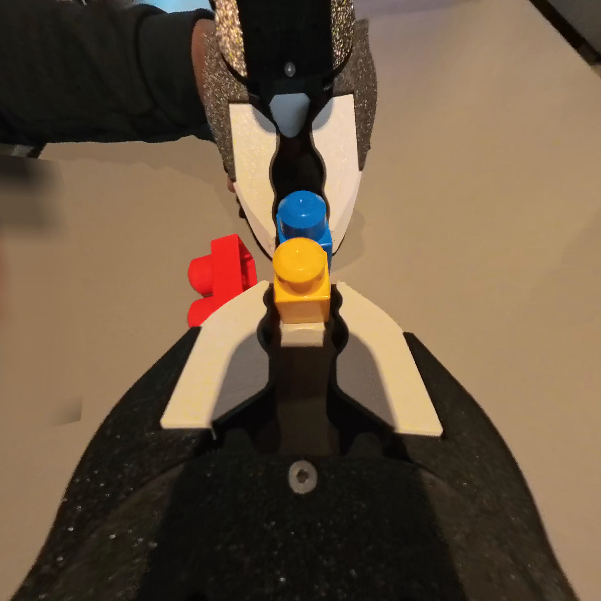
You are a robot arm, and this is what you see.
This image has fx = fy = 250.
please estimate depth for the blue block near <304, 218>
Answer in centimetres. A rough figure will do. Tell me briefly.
Depth: 13 cm.
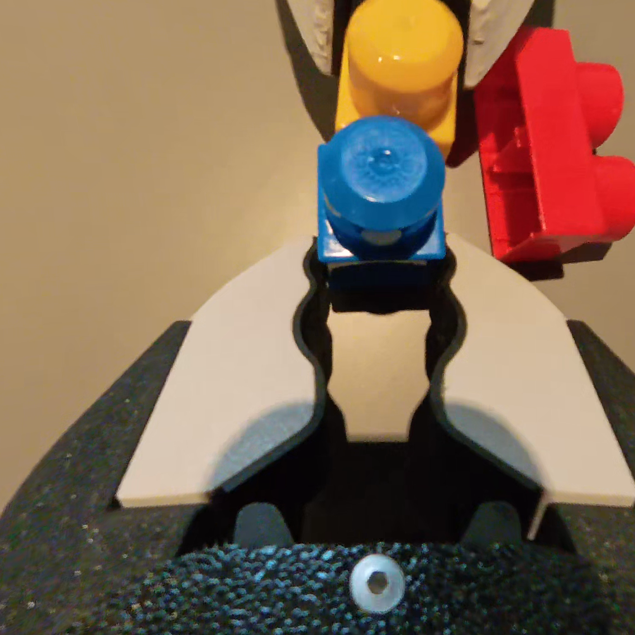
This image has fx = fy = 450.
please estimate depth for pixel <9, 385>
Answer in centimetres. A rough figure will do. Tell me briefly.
Depth: 15 cm.
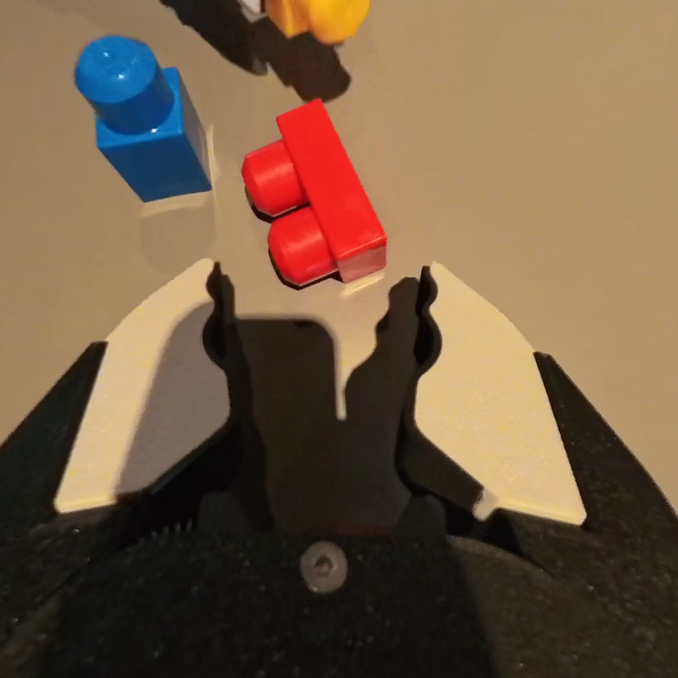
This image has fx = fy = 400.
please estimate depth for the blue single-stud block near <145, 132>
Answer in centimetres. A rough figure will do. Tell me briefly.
Depth: 13 cm.
